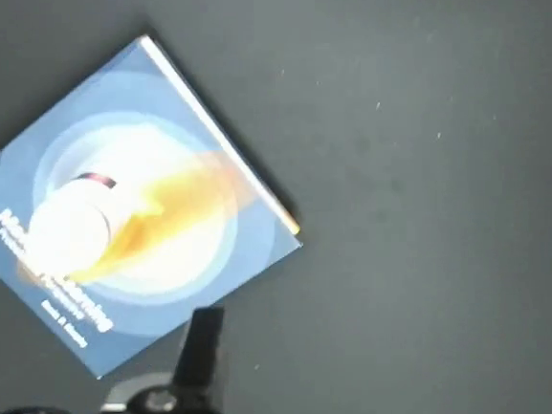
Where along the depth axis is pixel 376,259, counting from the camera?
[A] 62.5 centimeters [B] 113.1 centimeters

[A] 62.5 centimeters

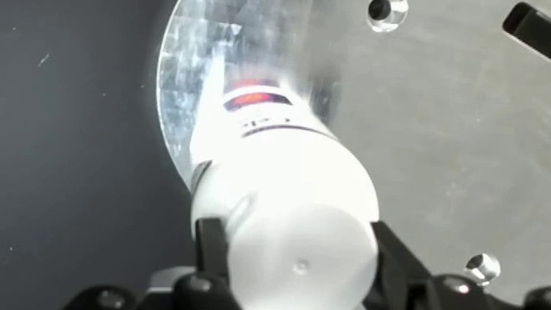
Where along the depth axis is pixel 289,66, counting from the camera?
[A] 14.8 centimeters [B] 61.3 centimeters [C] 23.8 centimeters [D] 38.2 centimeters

[C] 23.8 centimeters

